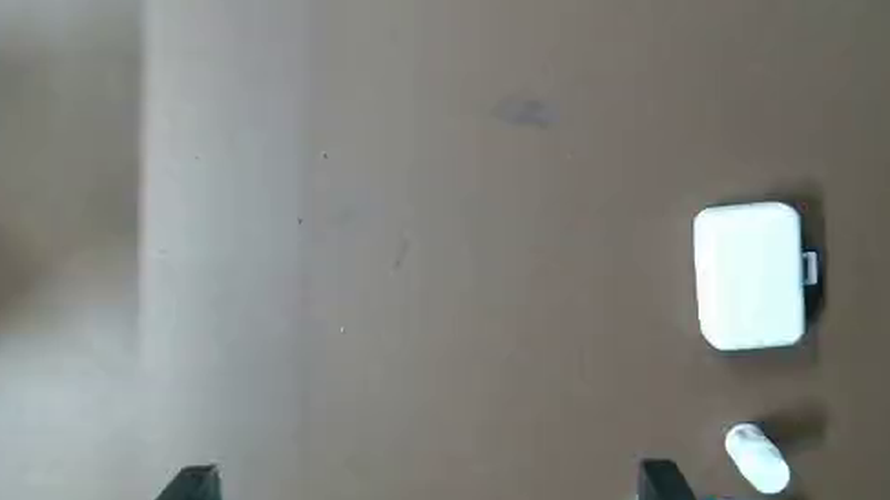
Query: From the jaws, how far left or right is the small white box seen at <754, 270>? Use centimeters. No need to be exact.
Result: Right: 21 centimeters.
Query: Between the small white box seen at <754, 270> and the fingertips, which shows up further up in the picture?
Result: The small white box seen at <754, 270>.
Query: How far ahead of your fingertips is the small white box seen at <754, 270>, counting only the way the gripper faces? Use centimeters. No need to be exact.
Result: 36 centimeters.
